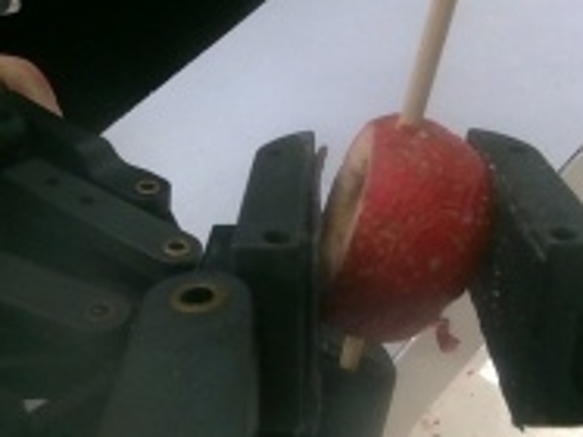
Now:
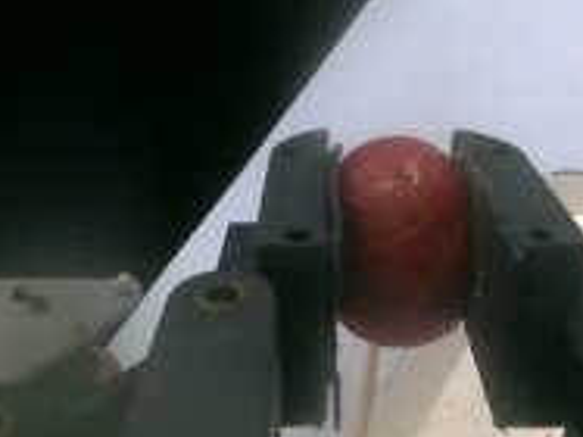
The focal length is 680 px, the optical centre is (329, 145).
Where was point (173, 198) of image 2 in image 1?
[110, 56]
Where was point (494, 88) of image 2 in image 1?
[574, 5]
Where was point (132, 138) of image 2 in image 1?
out of view
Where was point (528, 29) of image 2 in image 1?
out of view
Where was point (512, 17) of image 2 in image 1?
out of view
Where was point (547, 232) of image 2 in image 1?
on the gripper
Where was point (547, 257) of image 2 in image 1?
on the gripper
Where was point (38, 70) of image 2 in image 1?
out of view
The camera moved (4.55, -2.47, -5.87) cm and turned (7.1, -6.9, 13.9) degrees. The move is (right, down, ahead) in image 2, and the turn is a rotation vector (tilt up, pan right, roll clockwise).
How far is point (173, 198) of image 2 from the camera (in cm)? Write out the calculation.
Same point in image 1: (110, 56)
Lens distortion: small
With the camera's turn undone = (110, 56) rotated by (-7.1, 6.9, -13.9) degrees = (193, 185)
Disparity in x = 193 − 173 = 20 px
Pixels from centre = 193 − 329 = -136 px
Depth = (focal length × move right − pixels from centre × move ahead) / disparity = (680 × 4.55 − (-136) × (-5.87)) / 20 = (3094 − 798.32) / 20 = 2295.68 / 20 = 114.8 cm
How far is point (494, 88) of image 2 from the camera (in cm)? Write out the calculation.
Same point in image 1: (574, 5)
Lens distortion: small
With the camera's turn undone = (574, 5) rotated by (-7.1, 6.9, -13.9) degrees = (631, 20)
Disparity in x = 631 − 494 = 137 px
Pixels from centre = 631 − 329 = 302 px
Depth = (focal length × move right − pixels from centre × move ahead) / disparity = (680 × 4.55 − 302 × (-5.87)) / 137 = (3094 − (-1772.74)) / 137 = 4866.74 / 137 = 35.5 cm
